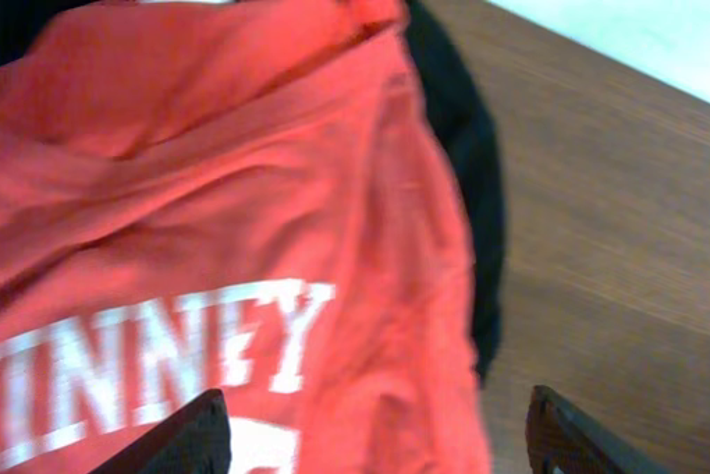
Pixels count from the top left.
- In the direction the fingers point, how far is the red T-shirt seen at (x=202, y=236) ahead of the jaws? Reply in plain English.
- 8cm along the approach axis.
- To get the tool pointing straight at the red T-shirt, which way do I go and by how much? Reply in plain English.
- Shift it 7cm left and 0cm up.
